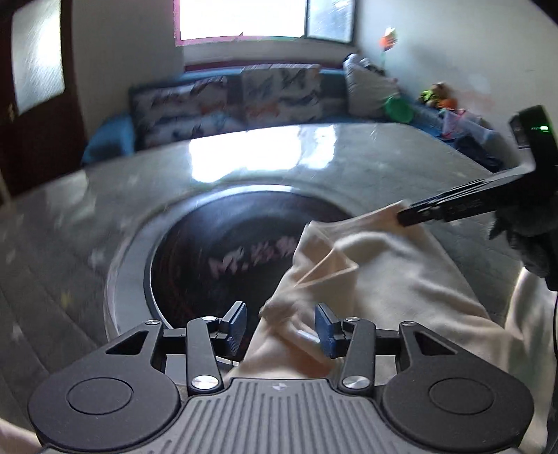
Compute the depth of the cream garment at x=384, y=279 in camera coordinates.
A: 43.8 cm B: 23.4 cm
B: 23.4 cm
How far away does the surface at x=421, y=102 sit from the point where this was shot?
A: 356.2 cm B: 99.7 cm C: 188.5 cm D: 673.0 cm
C: 188.5 cm
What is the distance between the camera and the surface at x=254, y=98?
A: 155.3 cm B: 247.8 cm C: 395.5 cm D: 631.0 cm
A: 155.3 cm
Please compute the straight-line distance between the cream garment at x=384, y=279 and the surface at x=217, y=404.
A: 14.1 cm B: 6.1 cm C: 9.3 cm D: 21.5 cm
D: 21.5 cm
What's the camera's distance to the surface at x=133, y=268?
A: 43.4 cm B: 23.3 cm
B: 23.3 cm
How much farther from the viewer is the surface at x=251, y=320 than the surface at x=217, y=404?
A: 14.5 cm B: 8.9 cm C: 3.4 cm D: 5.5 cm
A: 14.5 cm
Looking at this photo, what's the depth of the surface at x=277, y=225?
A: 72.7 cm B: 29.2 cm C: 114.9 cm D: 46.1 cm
B: 29.2 cm
